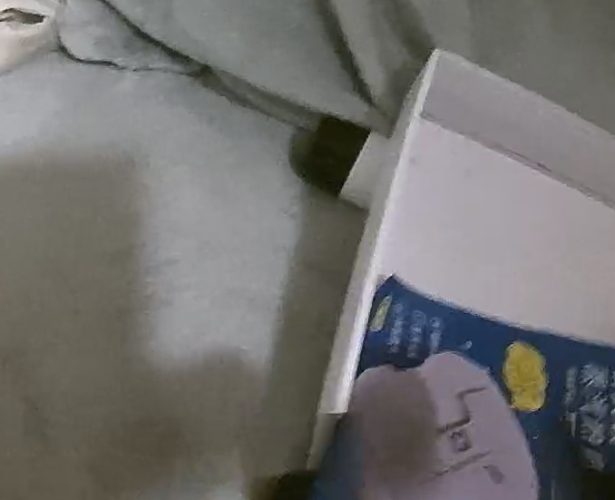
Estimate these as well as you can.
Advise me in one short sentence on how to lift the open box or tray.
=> Keep it level as you lift so that nothing inside slides out.
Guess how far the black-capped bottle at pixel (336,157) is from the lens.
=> It's about 24.0 cm away.
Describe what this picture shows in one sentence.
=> A white tray or open box holding a dark blue printed item and a pale, rounded object with dark markings rests on grey-green fabric, with a dark-capped white object partly hidden beside it.
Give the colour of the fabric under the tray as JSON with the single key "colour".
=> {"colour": "grey-green"}
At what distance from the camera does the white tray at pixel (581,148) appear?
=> Approximately 23.0 cm.
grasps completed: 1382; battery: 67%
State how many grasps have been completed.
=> 1382 grasps
